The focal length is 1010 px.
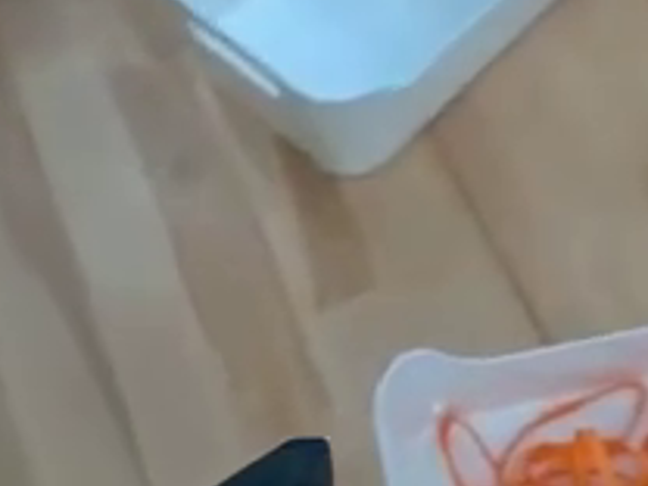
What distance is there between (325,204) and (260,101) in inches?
2.28

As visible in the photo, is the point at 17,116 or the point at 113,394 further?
the point at 17,116

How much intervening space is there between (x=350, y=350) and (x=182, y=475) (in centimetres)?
9.3

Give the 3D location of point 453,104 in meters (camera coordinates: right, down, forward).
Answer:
(0.068, -0.071, 0.527)

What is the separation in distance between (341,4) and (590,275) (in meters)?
0.20

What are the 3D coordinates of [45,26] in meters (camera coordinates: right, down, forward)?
(-0.145, -0.114, 0.577)

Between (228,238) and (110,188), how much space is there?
6.7cm

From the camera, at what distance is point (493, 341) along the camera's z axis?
466mm

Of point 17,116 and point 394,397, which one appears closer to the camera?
point 394,397

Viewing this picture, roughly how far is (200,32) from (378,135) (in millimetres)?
92

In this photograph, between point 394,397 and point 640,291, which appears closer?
point 394,397

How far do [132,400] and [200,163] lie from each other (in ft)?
0.41

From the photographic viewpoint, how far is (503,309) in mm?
472

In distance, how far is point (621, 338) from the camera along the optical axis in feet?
1.33

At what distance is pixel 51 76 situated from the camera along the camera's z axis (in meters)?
0.56

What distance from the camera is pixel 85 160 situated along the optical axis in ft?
1.76

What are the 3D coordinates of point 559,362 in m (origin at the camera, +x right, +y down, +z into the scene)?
(0.099, 0.050, 0.416)

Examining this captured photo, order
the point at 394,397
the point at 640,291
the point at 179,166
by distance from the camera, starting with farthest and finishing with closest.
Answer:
1. the point at 179,166
2. the point at 640,291
3. the point at 394,397

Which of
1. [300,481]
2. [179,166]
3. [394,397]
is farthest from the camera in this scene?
[179,166]

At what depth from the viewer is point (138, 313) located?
49.4cm

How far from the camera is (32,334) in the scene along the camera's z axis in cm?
49.5

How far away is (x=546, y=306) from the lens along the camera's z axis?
0.47m

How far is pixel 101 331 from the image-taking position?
1.612 feet
